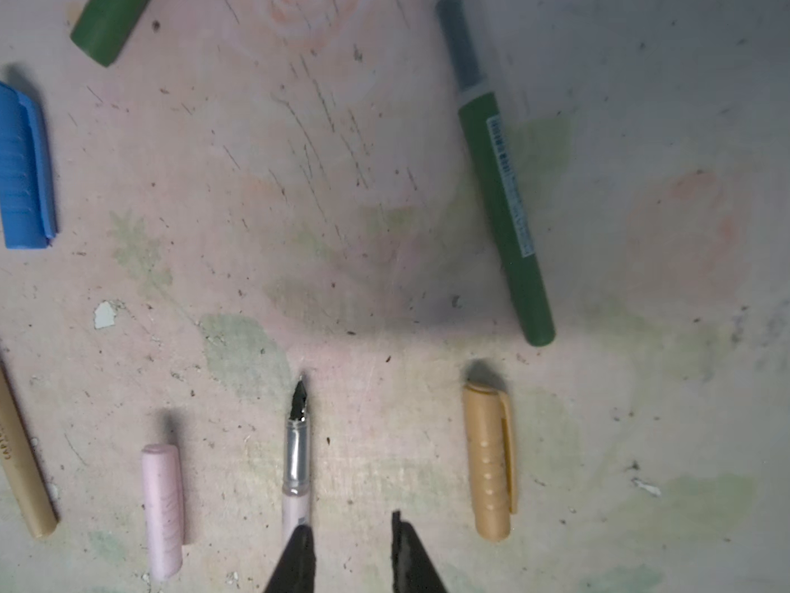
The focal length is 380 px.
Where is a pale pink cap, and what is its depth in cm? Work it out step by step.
Location: (162, 473)
Endpoints: (160, 444), (167, 578)
Size in the image = √((167 - 160)² + (578 - 444)²) = 134 px
True size ≈ 5.8 cm
Depth = focal length · true size / size in the image = 380 · 5.8 / 134 = 16.4 cm
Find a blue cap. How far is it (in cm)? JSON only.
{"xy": [16, 137], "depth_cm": 14.3}
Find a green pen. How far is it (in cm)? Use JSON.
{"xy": [479, 111], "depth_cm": 12.0}
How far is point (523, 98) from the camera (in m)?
0.126
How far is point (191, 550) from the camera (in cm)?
18.1
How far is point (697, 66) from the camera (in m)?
0.118
